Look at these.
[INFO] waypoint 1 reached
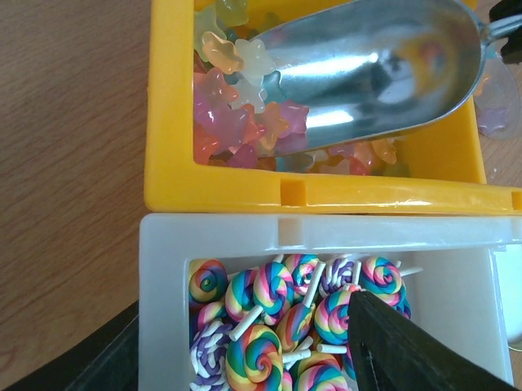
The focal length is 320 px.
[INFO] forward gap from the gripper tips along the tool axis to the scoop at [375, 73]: 7.5 cm.
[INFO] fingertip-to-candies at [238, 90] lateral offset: Left: 1.0 cm.
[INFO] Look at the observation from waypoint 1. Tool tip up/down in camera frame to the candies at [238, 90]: Up.
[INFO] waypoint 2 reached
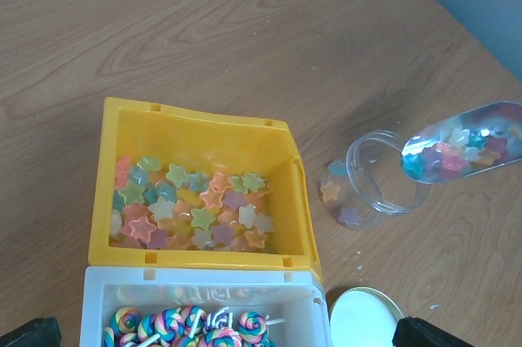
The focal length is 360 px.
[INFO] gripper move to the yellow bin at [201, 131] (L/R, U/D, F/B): Left: 2.0 cm; up: 1.1 cm; forward: 20.5 cm.
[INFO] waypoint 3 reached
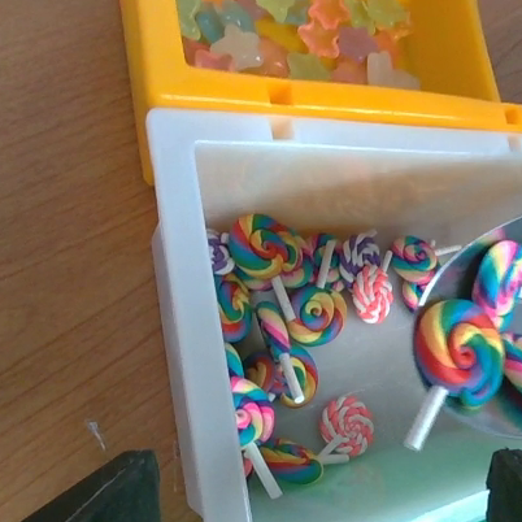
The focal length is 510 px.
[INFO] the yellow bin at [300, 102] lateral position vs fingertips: Left: 0.7 cm.
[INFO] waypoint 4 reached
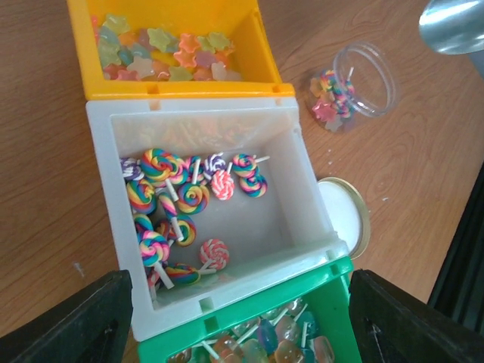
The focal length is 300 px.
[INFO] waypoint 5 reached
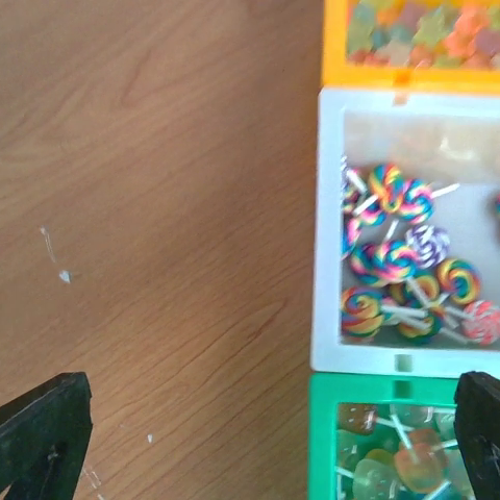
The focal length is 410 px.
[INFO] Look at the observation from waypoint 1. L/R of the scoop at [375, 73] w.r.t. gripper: Right.
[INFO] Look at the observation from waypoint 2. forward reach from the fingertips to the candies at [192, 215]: 20.6 cm.
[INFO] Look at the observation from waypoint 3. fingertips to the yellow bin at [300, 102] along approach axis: 7.9 cm.
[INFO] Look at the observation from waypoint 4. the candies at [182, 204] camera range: 22.8 cm.
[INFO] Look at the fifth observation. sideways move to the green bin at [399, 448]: Right: 6.7 cm.
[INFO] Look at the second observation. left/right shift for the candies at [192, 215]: Left: 2.9 cm.
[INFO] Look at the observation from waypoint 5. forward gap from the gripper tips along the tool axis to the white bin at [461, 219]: 15.8 cm.
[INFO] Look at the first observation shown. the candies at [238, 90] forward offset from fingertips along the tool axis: 7.0 cm.
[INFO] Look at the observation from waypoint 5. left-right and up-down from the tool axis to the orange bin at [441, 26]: Right: 10.8 cm; up: 9.4 cm.
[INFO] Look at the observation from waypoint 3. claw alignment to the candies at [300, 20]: Left: 1.2 cm; up: 9.1 cm.
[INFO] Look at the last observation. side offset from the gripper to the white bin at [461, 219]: Right: 11.3 cm.
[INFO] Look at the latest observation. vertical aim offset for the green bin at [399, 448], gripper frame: Down: 11.2 cm.
